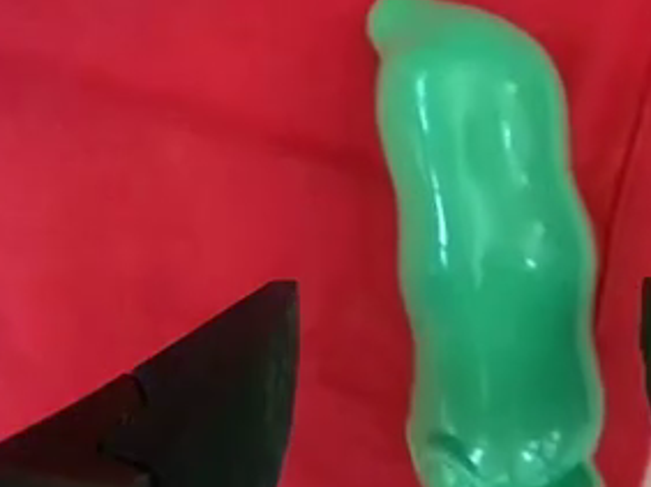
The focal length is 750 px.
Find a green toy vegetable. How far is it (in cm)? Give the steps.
Pixel: (474, 116)
Endpoints: (402, 285), (595, 267)
Apparent span = √((595 - 402)² + (285 - 267)²) = 194 px
Physical span ≈ 2.8 cm
Depth = focal length × physical span / apparent span = 750 × 2.8 / 194 = 10.8 cm
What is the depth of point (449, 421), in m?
0.11
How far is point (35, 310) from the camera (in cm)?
12.4
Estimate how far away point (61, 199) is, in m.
0.13
